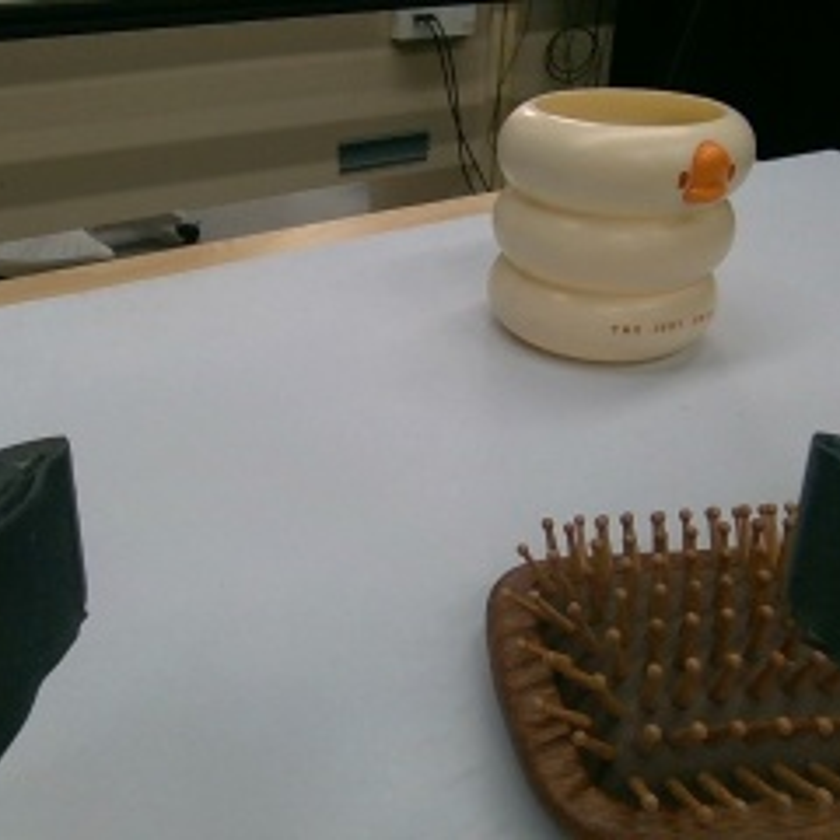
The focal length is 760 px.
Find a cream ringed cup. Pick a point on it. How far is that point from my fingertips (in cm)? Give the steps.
Where the fingertips would meet: pixel (416, 470), depth: about 11.4 cm
Cream ringed cup: pixel (621, 218), depth: about 29.6 cm
Ahead = object depth - fingertip depth = 29.6 - 11.4 = 18.2 cm
Right of the fingertips: about 9.6 cm
Down from the fingertips: about -8.6 cm
Total distance = sqrt(ahead^2 + right^2 + down^2) = sqrt(18.2^2 + 9.6^2 + (-8.6)^2) = 22.3 cm
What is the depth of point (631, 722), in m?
0.167
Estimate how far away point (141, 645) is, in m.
0.209
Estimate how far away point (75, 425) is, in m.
0.305
